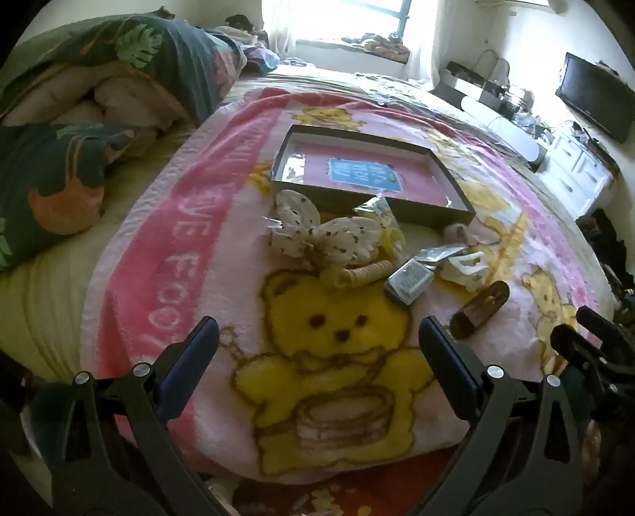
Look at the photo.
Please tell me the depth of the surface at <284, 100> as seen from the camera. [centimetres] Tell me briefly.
From where the picture was taken, the surface at <284, 100> is about 61.0 cm away.
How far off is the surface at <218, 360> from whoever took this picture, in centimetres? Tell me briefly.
The distance from the camera to the surface at <218, 360> is 17.9 cm.
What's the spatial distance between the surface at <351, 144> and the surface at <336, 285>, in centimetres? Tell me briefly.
The distance from the surface at <351, 144> to the surface at <336, 285> is 34.8 cm.
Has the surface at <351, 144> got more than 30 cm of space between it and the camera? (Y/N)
Y
